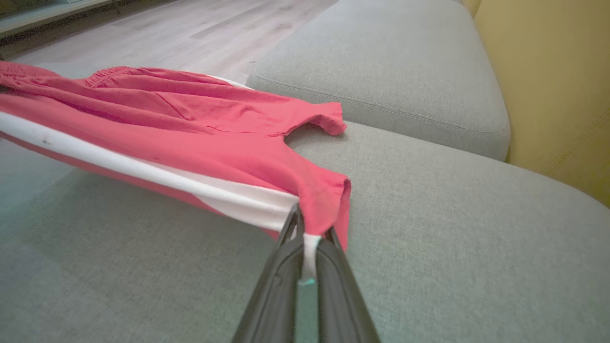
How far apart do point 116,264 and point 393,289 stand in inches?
8.59

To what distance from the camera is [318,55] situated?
50.7 centimetres

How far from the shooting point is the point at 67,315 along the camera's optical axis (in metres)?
0.158

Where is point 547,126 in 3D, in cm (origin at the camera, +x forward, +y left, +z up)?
(37.6, -40.6, 10.7)

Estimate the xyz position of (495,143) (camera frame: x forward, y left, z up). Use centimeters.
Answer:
(41.9, -34.6, 8.6)

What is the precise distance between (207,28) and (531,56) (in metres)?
1.854

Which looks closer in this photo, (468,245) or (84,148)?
(84,148)

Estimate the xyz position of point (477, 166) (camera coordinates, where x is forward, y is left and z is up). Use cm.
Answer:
(29.9, -22.2, 3.1)

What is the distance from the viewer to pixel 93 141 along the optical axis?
0.168 meters

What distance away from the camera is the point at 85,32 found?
61.31 inches

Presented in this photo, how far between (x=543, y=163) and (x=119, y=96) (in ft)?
2.009

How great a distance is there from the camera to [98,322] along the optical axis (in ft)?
0.512

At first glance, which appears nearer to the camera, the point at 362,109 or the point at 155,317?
the point at 155,317

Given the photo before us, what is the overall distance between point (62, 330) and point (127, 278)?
49 millimetres

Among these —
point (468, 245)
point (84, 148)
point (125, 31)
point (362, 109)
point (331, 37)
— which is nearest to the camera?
point (84, 148)

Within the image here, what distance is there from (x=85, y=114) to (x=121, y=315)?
16.2 cm

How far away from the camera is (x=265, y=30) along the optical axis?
1.637 m

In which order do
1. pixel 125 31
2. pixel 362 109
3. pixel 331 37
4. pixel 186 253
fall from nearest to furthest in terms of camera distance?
pixel 186 253 < pixel 362 109 < pixel 331 37 < pixel 125 31

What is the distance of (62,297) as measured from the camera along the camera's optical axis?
0.541 ft

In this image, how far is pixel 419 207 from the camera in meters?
0.233

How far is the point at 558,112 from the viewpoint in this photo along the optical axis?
35.7cm

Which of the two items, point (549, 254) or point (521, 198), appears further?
point (521, 198)

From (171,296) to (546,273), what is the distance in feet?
1.026
